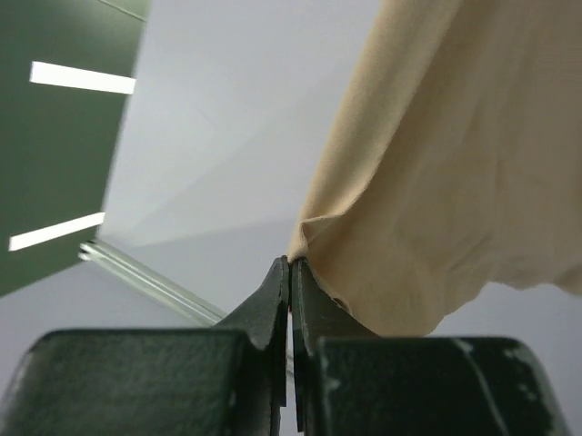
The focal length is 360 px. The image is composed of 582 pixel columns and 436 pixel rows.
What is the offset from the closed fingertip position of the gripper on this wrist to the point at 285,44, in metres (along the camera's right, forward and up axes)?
(-0.010, 0.273, 0.227)

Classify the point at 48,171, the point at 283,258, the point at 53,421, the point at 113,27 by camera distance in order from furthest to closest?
the point at 48,171, the point at 113,27, the point at 283,258, the point at 53,421

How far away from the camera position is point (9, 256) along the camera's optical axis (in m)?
1.573

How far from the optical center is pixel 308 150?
1.491ft

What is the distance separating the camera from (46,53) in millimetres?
1142

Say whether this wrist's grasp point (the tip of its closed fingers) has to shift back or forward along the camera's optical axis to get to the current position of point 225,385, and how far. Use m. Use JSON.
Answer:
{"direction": "back", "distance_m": 0.117}

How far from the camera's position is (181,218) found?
0.547 meters

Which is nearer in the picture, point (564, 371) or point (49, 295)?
point (564, 371)

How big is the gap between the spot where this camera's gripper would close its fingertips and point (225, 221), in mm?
390

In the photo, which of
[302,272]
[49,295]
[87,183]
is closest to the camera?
[302,272]

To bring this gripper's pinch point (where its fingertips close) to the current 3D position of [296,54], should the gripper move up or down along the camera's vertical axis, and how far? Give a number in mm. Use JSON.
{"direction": "up", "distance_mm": 215}

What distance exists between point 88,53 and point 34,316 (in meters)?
1.025

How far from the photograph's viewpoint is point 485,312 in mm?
453

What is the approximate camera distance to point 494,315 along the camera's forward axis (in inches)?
17.75

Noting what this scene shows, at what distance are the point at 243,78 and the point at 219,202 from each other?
0.174 m

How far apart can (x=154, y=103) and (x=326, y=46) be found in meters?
0.255

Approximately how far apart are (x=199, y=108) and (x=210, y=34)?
3.69 inches

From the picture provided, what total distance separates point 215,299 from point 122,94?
42.43 inches

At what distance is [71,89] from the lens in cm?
124.6

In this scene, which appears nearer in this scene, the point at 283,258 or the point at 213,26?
the point at 283,258

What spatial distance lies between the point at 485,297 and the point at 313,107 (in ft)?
1.052

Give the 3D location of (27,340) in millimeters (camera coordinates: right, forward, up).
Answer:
(-341, 448, -154)

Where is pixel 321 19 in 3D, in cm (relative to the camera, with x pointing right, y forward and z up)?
(2.9, 40.1, 22.7)

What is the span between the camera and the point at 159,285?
586 mm

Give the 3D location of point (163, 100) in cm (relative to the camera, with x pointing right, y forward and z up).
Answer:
(-18.5, 49.5, 16.6)

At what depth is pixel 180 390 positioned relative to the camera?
0.101 feet
